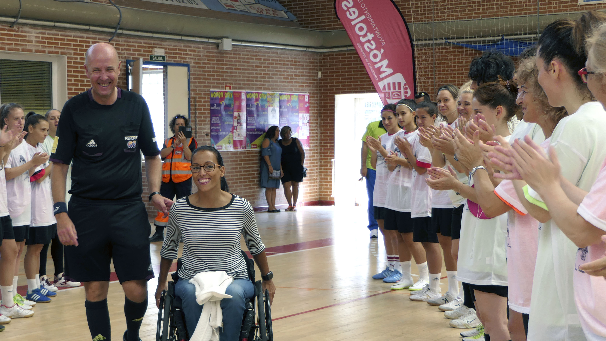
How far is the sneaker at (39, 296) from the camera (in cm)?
904.0
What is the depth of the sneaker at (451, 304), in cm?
847.6
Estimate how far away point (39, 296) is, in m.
8.99
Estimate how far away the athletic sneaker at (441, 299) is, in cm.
855.5
